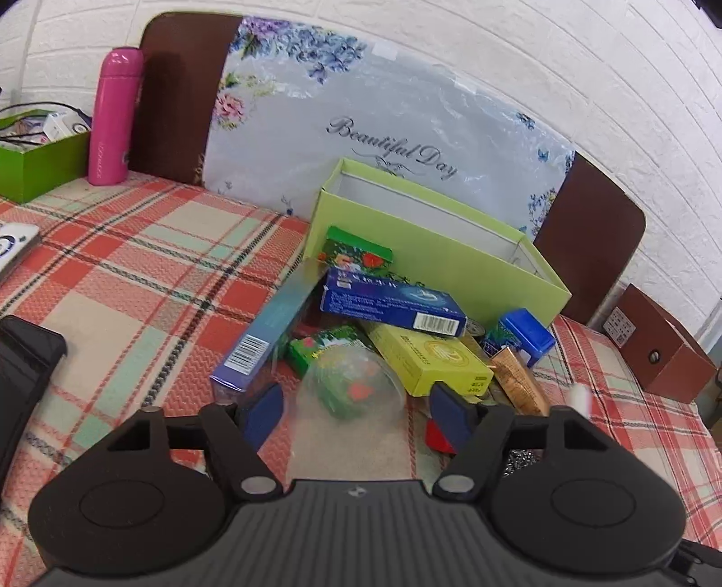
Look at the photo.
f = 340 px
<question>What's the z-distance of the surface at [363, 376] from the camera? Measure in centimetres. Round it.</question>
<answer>Around 22 cm.</answer>
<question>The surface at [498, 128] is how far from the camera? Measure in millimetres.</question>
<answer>Around 361 mm.</answer>
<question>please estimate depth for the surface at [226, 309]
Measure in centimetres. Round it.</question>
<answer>Around 25 cm.</answer>
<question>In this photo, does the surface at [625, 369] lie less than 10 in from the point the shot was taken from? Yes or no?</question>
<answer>No.</answer>
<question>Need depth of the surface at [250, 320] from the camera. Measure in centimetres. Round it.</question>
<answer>Around 25 cm.</answer>
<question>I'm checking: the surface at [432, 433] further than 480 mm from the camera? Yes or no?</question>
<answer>No.</answer>
